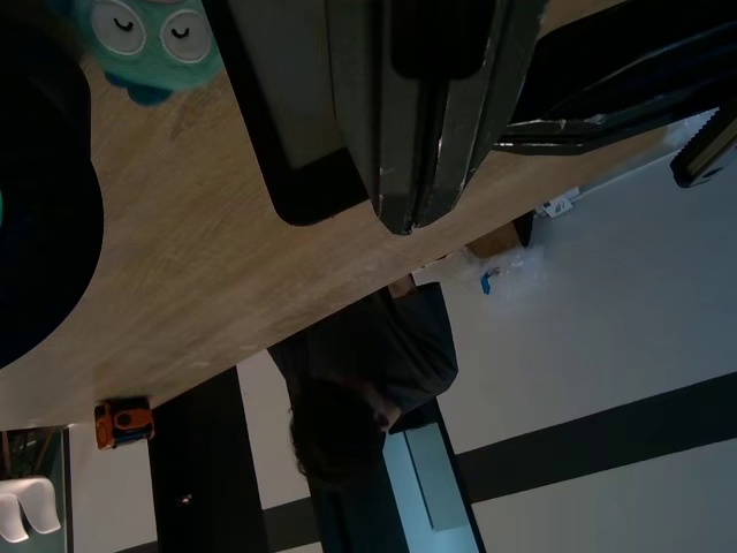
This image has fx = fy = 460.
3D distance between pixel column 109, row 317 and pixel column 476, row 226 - 45.3 centimeters.
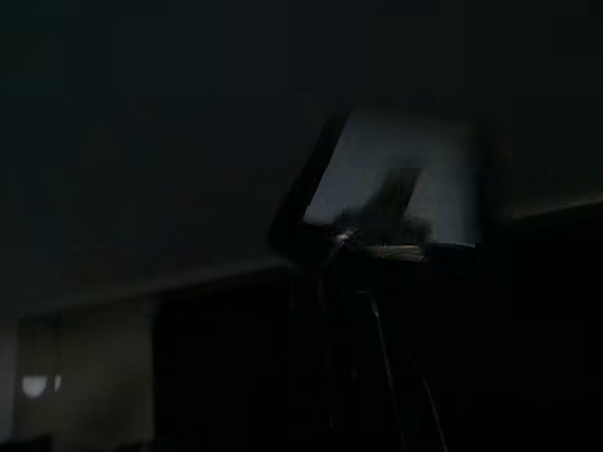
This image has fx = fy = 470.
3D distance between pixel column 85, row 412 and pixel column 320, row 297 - 79.2 centimeters.
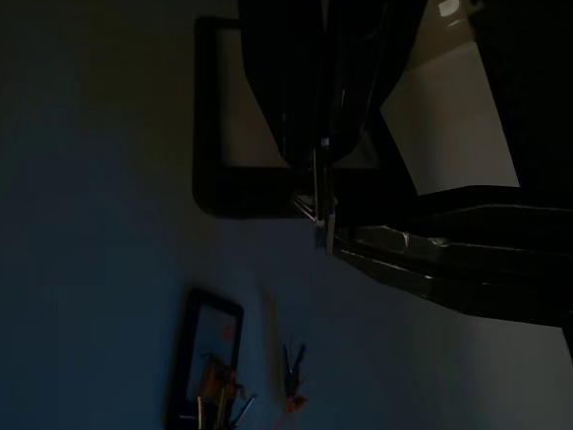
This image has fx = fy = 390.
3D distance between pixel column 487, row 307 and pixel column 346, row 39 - 6.5 centimeters.
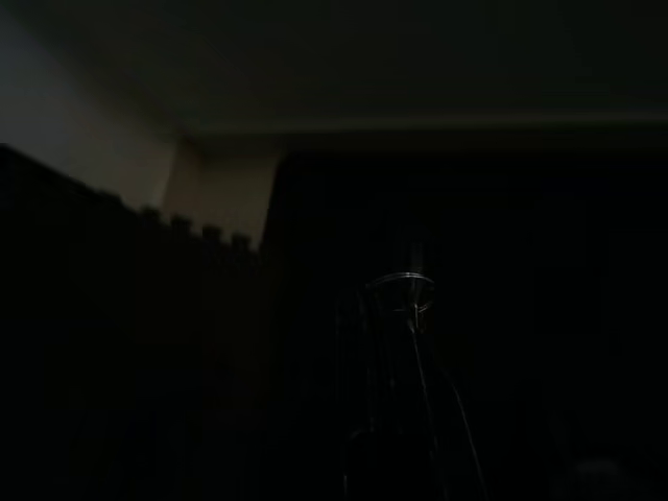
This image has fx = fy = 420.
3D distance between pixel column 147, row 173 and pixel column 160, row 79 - 17.1 centimeters.
